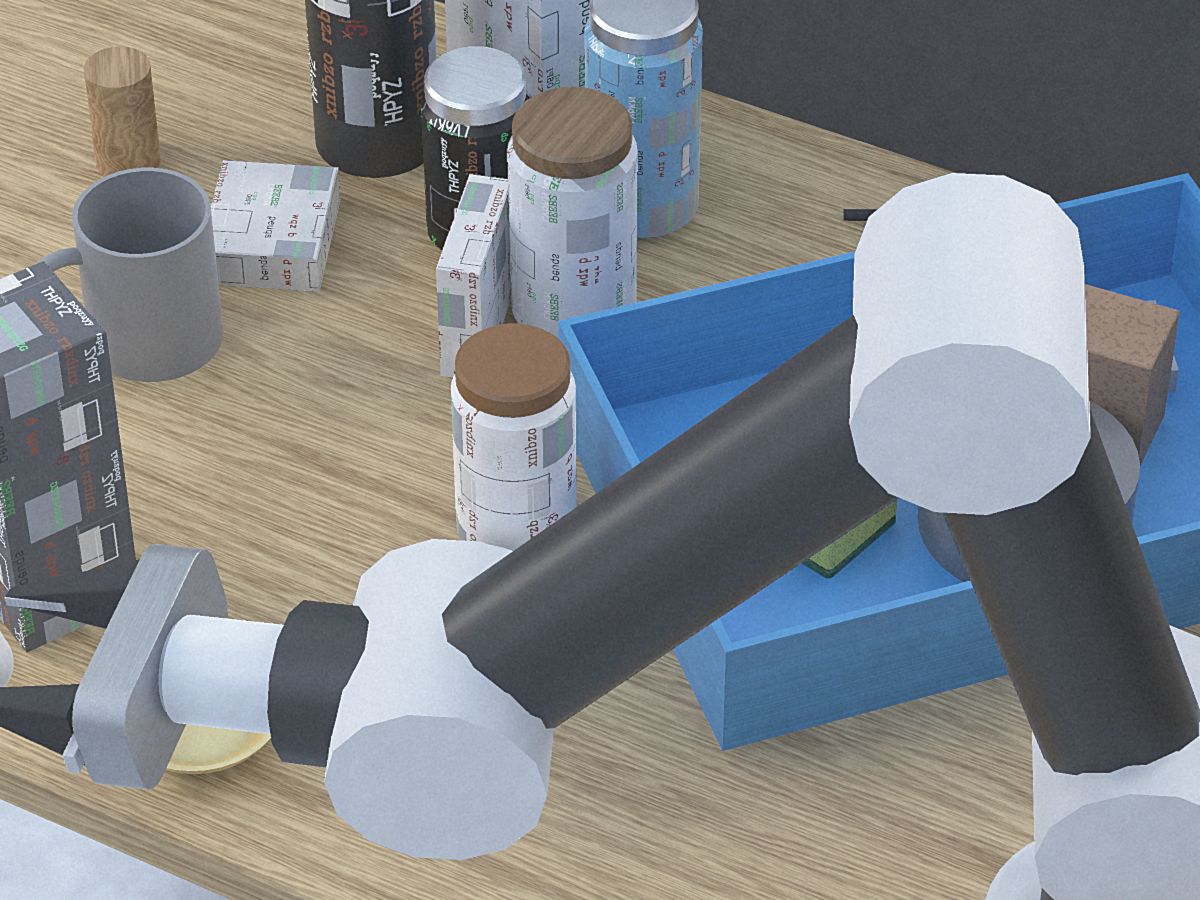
1. Any idea how wide the box seen at [274, 224] is?
Roughly 0.07 meters
2. Would you mind estimating how wide the jar seen at [571, 206] is?
Roughly 0.07 meters
3. Actual length of the jar seen at [571, 206], please.
Roughly 0.13 meters
4. How far apart are the jar seen at [571, 206] and the mug seen at [148, 271] in real space, point to point?
Roughly 0.24 meters
